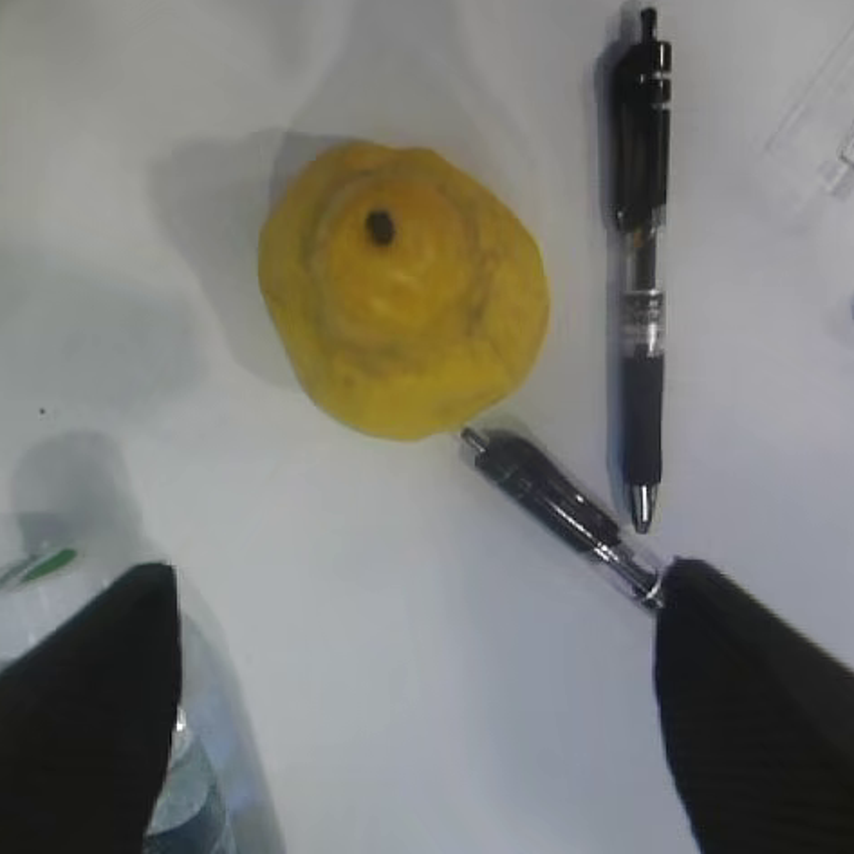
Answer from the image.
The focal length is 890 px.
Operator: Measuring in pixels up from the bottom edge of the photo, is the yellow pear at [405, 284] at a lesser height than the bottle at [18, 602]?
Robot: no
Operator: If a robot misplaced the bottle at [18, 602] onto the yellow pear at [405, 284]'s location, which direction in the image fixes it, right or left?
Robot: left
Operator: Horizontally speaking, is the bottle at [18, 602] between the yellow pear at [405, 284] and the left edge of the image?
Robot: yes
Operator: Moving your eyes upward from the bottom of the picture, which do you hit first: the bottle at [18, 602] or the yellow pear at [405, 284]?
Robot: the bottle
